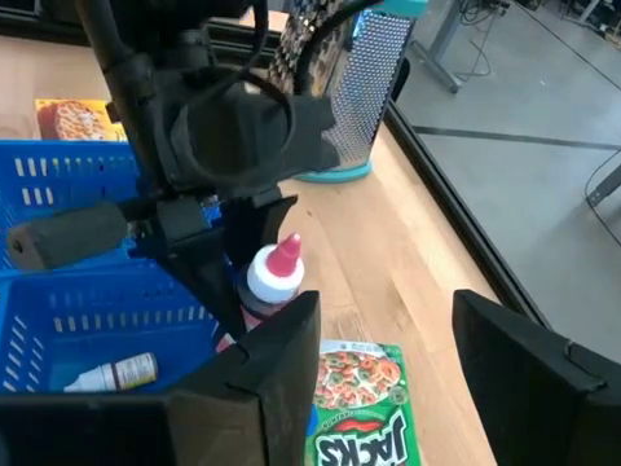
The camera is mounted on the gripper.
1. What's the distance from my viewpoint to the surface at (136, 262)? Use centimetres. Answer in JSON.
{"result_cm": 25.5}
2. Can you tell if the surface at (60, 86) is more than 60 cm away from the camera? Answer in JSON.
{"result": false}
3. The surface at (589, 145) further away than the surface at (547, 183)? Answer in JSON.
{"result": true}
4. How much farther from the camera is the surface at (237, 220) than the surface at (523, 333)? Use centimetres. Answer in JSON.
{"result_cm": 17.6}
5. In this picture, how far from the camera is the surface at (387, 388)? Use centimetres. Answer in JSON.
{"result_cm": 26.5}
